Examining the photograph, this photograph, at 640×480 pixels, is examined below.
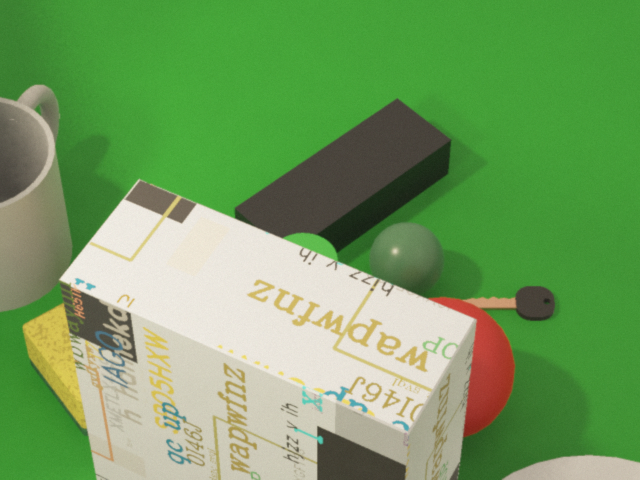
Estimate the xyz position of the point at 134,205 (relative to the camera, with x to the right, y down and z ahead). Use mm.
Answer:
(-76, -14, 714)

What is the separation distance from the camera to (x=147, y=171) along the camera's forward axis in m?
0.98

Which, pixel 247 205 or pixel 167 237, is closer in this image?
pixel 167 237

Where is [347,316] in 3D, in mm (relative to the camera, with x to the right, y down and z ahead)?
(11, 30, 678)

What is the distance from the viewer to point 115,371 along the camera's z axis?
28.42 inches

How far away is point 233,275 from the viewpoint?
690 millimetres

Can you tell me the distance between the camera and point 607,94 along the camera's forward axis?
101.8 centimetres

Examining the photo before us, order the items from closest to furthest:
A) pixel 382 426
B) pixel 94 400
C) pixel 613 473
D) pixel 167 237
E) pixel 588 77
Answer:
pixel 382 426
pixel 167 237
pixel 94 400
pixel 613 473
pixel 588 77

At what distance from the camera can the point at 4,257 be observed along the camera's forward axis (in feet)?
2.90

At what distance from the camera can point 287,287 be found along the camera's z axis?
687 millimetres

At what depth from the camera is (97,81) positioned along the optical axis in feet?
3.36

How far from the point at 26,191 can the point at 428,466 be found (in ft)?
0.91

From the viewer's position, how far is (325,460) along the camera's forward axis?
68.9cm

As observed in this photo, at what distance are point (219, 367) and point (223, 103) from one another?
1.183 feet

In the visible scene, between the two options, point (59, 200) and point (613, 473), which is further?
point (59, 200)

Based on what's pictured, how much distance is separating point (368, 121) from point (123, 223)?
0.936ft

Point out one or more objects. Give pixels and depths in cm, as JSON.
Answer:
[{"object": "key", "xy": [522, 303], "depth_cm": 91.6}, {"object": "block", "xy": [353, 179], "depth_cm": 93.8}]

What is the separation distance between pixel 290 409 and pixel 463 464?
207 millimetres
